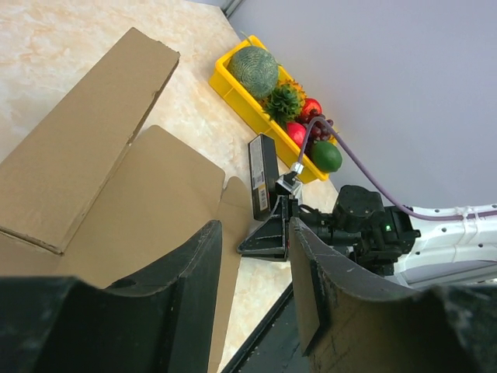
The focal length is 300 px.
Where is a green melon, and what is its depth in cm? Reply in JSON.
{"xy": [252, 65], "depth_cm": 65.4}
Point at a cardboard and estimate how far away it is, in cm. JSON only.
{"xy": [54, 175], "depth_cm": 21.6}
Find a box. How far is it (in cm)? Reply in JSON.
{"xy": [225, 85], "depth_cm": 67.1}
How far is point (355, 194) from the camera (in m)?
0.46
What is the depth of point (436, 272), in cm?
85.1
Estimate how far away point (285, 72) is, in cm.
84.2
